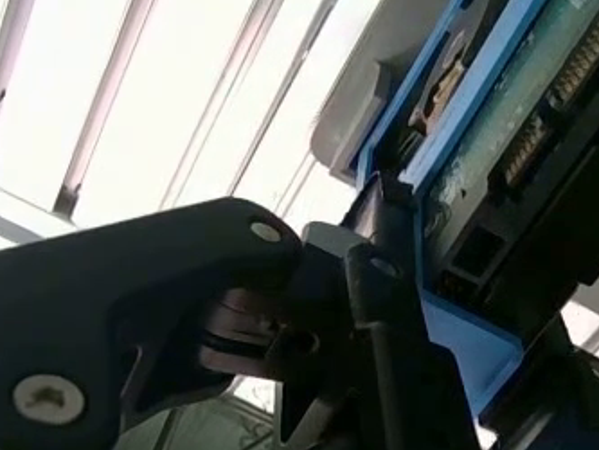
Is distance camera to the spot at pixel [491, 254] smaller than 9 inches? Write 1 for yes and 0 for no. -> 1
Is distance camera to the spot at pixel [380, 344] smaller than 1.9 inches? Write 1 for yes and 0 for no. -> 0
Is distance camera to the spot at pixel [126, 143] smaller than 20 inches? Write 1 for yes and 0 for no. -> 1
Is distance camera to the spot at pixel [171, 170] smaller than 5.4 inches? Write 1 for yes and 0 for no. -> 0
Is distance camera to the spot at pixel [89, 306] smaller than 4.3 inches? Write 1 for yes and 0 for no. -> 1
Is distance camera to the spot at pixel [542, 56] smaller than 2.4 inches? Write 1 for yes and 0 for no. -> 0
